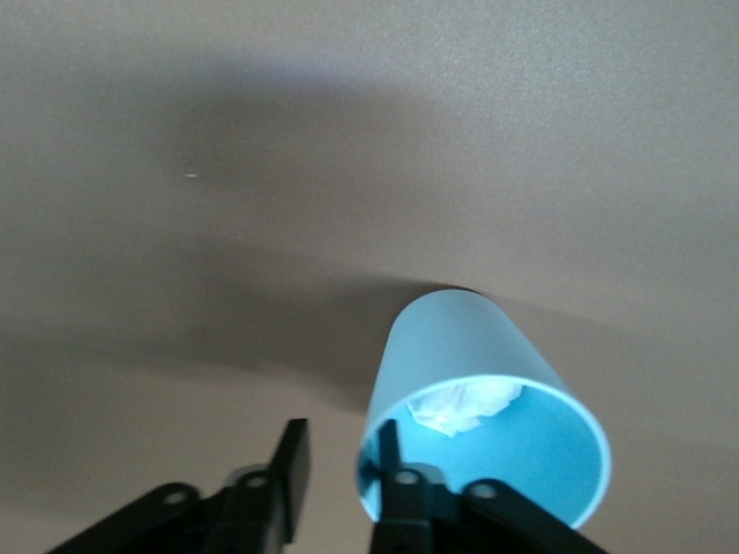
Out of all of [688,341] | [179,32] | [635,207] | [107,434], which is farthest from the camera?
[107,434]

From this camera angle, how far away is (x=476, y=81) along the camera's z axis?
0.162 meters

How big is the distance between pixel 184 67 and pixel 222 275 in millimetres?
83

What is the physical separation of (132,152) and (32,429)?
0.549 ft

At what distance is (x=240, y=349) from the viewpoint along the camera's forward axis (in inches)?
8.34

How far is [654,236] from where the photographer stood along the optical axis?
184mm

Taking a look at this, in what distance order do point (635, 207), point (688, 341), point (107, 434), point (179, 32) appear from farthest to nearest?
point (107, 434) > point (688, 341) > point (635, 207) > point (179, 32)

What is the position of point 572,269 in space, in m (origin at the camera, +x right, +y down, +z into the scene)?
(0.086, -0.004, 0.191)

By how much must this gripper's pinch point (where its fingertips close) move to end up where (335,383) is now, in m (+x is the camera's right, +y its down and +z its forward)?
(-0.007, -0.008, 0.055)

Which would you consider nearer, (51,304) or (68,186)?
(68,186)

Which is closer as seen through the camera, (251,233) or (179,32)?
(179,32)

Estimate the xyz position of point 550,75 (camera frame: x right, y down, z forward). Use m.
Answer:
(0.065, -0.074, 0.161)

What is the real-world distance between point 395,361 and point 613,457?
16.0 cm

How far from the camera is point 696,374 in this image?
0.692 feet

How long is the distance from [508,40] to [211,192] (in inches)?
4.97

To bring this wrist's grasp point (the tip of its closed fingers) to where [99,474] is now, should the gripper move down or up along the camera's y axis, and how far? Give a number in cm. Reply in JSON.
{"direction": "down", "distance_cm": 5.0}

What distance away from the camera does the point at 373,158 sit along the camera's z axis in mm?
175

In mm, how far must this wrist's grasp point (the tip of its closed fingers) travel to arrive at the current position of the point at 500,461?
61

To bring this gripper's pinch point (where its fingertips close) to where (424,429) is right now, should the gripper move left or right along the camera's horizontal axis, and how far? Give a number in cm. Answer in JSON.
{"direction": "right", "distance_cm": 3.2}

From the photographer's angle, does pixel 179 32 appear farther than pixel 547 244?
No

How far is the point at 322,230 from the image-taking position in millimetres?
187

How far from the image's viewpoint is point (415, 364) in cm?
13.6

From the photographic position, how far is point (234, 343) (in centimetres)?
21.1

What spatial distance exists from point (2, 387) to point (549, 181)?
27.9cm

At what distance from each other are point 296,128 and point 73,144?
0.090m

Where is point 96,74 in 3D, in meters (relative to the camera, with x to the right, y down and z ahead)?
(-0.103, -0.076, 0.165)

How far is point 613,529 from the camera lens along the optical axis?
25.5 cm
